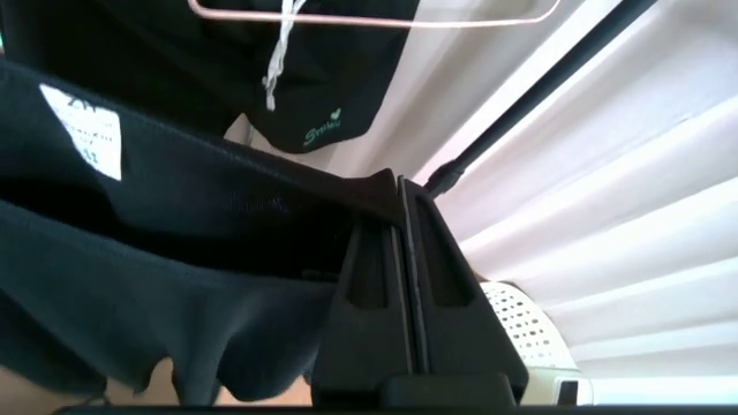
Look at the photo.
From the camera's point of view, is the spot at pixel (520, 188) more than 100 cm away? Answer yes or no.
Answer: No
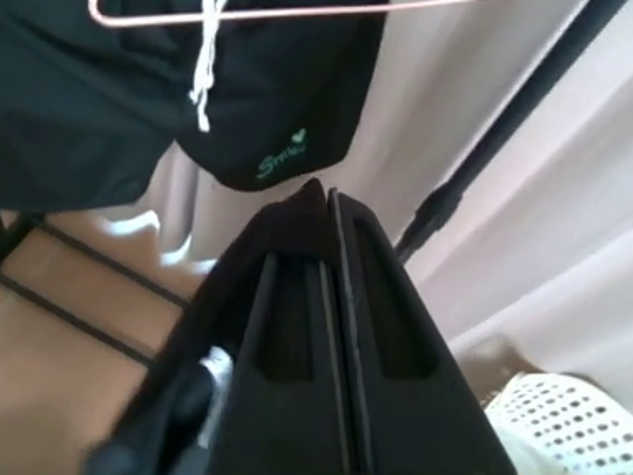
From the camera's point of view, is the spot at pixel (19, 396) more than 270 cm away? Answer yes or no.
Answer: No
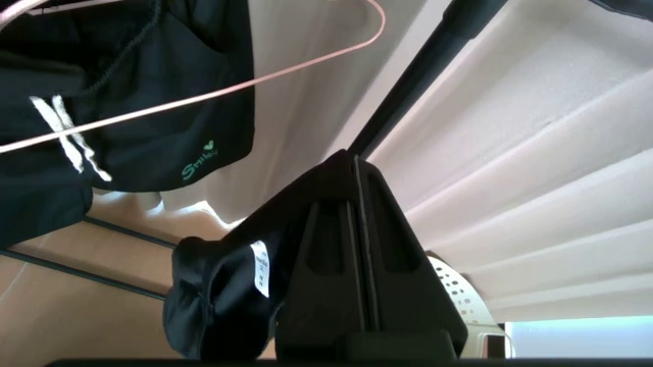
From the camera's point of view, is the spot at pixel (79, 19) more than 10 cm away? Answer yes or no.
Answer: Yes
